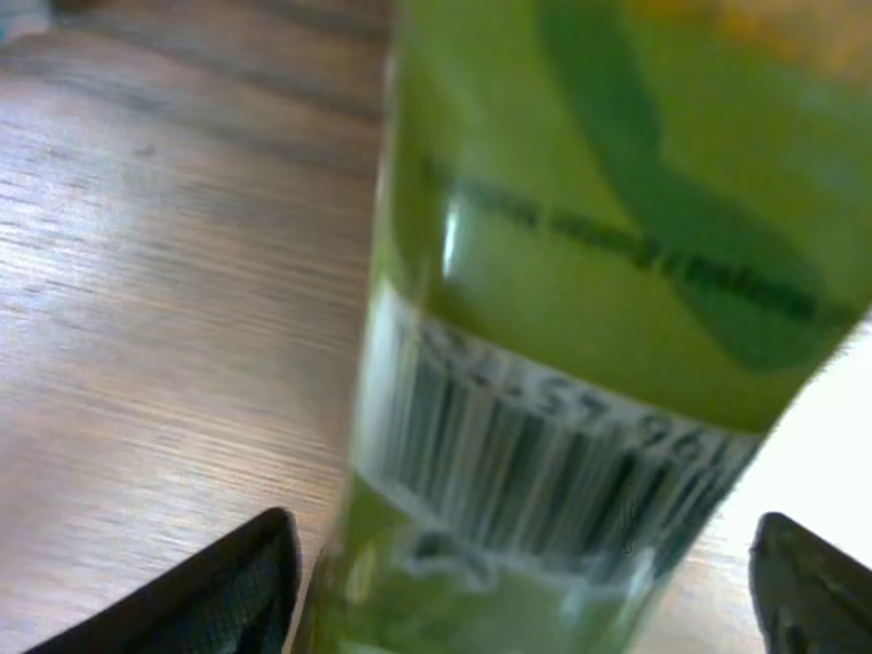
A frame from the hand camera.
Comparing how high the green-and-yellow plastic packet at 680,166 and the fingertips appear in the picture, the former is higher.
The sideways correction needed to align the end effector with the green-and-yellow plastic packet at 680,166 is 2 cm right.
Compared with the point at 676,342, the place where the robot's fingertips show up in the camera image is lower.
